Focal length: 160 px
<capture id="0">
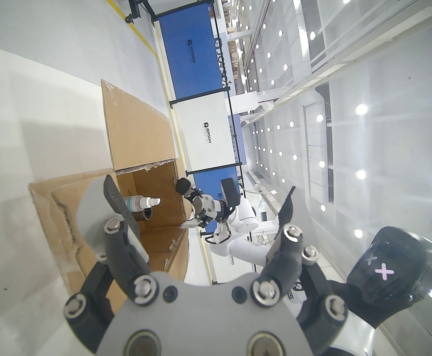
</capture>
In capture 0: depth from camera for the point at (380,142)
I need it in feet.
10.5

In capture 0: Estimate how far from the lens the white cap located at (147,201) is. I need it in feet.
1.2

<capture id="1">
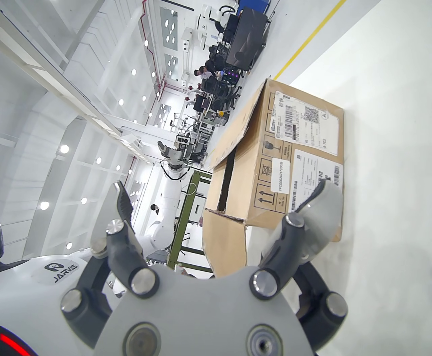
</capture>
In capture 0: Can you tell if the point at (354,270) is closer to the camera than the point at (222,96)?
yes

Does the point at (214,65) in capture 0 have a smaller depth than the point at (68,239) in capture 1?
yes

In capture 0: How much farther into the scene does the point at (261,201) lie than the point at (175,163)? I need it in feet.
20.3

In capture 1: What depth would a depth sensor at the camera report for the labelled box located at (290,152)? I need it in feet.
0.7

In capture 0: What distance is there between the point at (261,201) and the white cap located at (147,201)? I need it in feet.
22.3

